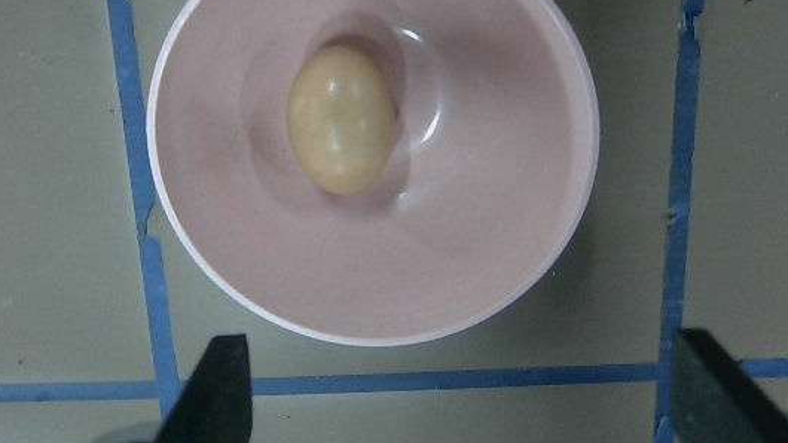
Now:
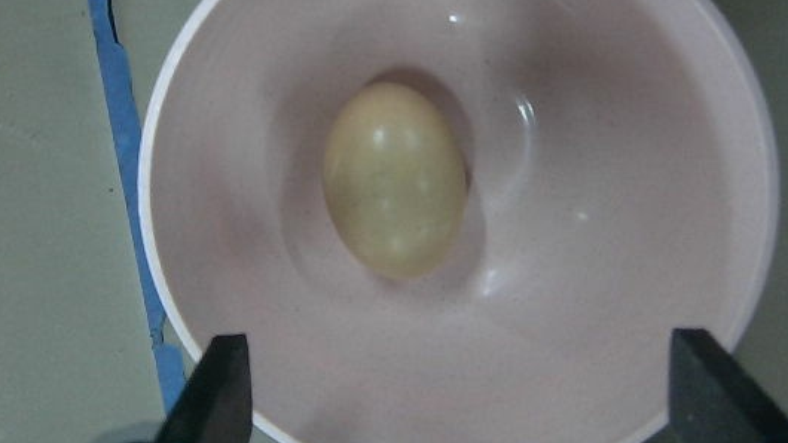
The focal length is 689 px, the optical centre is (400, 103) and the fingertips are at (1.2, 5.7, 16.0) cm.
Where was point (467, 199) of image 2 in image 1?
[396, 139]
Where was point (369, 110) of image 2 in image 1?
[327, 67]
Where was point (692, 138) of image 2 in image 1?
[553, 107]
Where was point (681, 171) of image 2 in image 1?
[545, 130]
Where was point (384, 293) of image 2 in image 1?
[326, 205]
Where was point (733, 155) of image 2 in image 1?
[577, 122]
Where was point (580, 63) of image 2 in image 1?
[484, 43]
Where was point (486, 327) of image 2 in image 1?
[399, 234]
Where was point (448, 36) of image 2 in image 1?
[390, 14]
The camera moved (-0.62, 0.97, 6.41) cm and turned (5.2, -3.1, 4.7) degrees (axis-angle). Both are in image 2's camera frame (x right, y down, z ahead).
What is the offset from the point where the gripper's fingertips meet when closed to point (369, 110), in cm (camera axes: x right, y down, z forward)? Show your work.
Match in image 1: (327, 67)
Lens distortion: small
With the camera's turn undone = (327, 67) rotated by (-5.2, 3.1, -4.7) degrees = (364, 134)
Disparity in y = 134 - 110 = 24 px
Pixels from centre = 134 - 103 = 31 px
Depth = (focal length * move down - pixels from centre * move ahead) / disparity = (689 * 0.97 - 31 * 6.41) / 24 = (668.33 - 198.71) / 24 = 469.62 / 24 = 19.6 cm
Right of the camera = (x - centre x) * depth / focal length = (369 - 400) * 19.6 / 689 = -0.9 cm
Down from the camera = (y - centre y) * depth / focal length = (110 - 103) * 19.6 / 689 = 0.2 cm
From the fingertips = (right, down, depth) - fingertips = (-0.9, 0.2, 19.6) - (1.2, 5.7, 16.0) = (-2.1, -5.5, 3.6) cm
Is that point where the fingertips would close? no
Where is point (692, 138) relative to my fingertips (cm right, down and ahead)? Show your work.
Match in image 1: (553, 107)
Lens distortion: small
With the camera's turn undone = (553, 107) rotated by (-5.2, 3.1, -4.7) degrees = (596, 156)
Disparity in x = 596 - 692 = -96 px
Pixels from centre = 596 - 400 = 196 px
Depth = (focal length * move right - pixels from centre * move ahead) / disparity = (689 * (-0.62) - 196 * 6.41) / (-96) = (-427.18 - 1256.36) / (-96) = -1683.54 / (-96) = 17.5 cm
Right of the camera = (x - centre x) * depth / focal length = (692 - 400) * 17.5 / 689 = 7.4 cm
Down from the camera = (y - centre y) * depth / focal length = (138 - 103) * 17.5 / 689 = 0.9 cm
From the fingertips = (right, down, depth) - fingertips = (7.4, 0.9, 17.5) - (1.2, 5.7, 16.0) = (6.2, -4.8, 1.5) cm
Is that point where the fingertips would close? no
